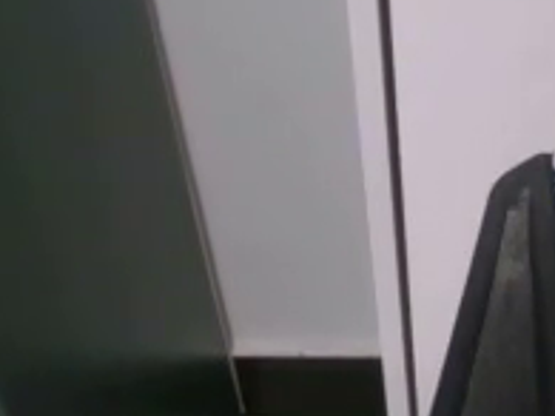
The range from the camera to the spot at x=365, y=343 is 82.9 centimetres.
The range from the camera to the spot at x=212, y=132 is 71.3 centimetres.
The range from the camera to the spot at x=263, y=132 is 70.5 centimetres.
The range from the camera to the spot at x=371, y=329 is 81.6 centimetres.
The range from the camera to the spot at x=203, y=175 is 73.7 centimetres.
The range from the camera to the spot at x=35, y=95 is 51.3 centimetres.
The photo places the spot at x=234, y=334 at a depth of 84.5 centimetres.
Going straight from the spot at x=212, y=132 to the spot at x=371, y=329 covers 22.5 centimetres.
